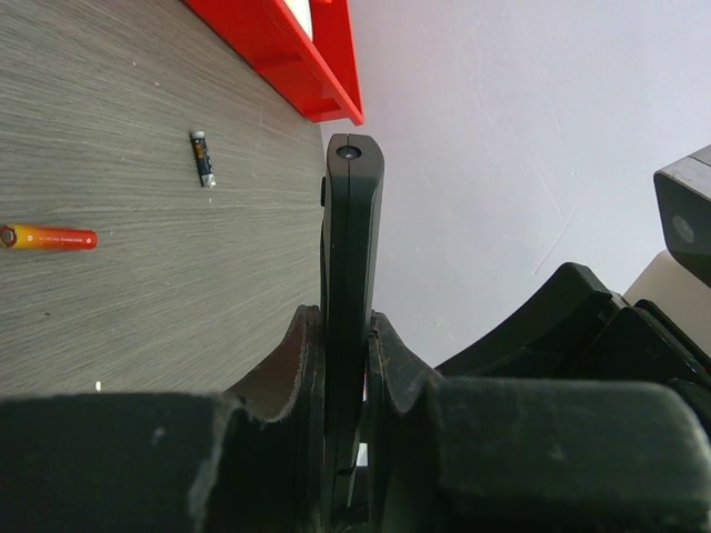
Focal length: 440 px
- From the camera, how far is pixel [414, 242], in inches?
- about 28.5 inches
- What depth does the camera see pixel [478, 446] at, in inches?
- about 1.3 inches
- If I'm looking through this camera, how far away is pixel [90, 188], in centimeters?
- about 23.2 centimeters
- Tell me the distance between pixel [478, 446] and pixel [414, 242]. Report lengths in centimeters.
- about 69.9 centimeters
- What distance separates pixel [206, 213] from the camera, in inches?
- about 13.3 inches
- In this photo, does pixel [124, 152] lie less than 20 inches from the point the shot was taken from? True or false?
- true
